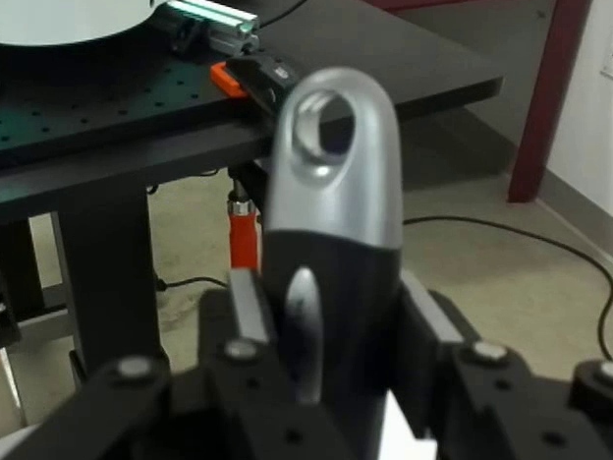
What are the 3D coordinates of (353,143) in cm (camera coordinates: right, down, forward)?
(0.9, -1.8, 15.7)

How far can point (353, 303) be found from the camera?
0.15m

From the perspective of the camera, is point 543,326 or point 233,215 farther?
point 543,326

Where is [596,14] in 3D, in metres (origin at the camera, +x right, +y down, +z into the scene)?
(0.669, -0.507, 1.841)

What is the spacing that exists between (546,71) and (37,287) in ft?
4.49

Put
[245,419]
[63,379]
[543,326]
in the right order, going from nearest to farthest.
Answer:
[245,419]
[63,379]
[543,326]

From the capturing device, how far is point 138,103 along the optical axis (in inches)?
18.00

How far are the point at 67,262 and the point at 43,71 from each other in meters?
0.14

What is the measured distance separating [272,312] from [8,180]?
292mm

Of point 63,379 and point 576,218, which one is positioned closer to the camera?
point 63,379

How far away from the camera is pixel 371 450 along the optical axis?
16.4 centimetres

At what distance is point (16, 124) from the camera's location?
0.43 m

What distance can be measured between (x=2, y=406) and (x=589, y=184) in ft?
5.04

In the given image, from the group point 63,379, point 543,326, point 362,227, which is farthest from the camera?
point 543,326

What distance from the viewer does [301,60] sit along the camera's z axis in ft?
1.80

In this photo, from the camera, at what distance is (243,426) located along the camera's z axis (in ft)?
0.33

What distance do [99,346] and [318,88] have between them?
0.47m

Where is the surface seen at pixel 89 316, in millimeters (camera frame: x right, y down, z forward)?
(-174, 71, 562)

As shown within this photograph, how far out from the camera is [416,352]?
0.15 m

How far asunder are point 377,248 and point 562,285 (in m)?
1.81

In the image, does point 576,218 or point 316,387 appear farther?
point 576,218

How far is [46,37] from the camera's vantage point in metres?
0.47

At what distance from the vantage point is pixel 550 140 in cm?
206.7
